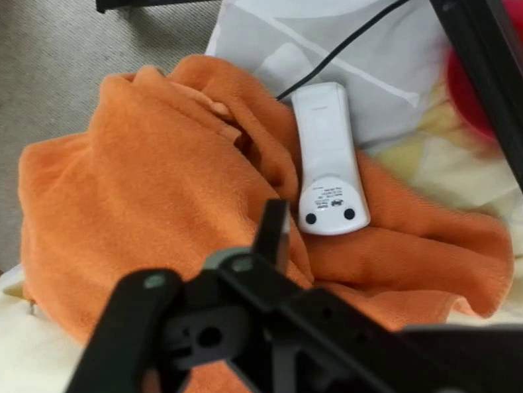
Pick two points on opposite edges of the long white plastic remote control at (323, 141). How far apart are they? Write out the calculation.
Actual size ≈ 13.0 cm
Edges: (315, 84), (336, 234)
Size in the image = √((336 - 315)² + (234 - 84)²) = 151 px
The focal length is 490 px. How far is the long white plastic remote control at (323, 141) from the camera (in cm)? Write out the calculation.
Distance from the camera = focal length · actual size / size in the image = 490 · 13.0 / 151 = 42.2 cm
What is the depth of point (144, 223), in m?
0.38
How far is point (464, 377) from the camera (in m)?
0.08
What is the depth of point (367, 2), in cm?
41.9
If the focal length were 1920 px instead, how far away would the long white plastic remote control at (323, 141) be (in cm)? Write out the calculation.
Distance from the camera = focal length · actual size / size in the image = 1920 · 13.0 / 151 = 165.3 cm
